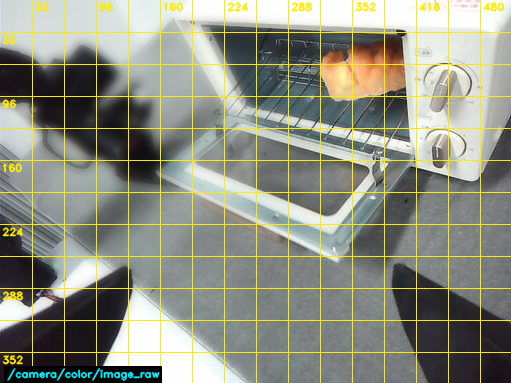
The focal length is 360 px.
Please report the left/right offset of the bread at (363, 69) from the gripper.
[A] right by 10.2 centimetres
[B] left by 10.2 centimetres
[A] right by 10.2 centimetres
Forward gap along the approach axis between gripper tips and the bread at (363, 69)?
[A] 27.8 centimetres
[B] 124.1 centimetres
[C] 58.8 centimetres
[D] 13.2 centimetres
[A] 27.8 centimetres
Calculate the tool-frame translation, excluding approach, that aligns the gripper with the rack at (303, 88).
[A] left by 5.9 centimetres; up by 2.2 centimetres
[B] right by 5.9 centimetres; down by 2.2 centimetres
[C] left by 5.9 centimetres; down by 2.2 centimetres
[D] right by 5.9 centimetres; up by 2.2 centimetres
[D] right by 5.9 centimetres; up by 2.2 centimetres
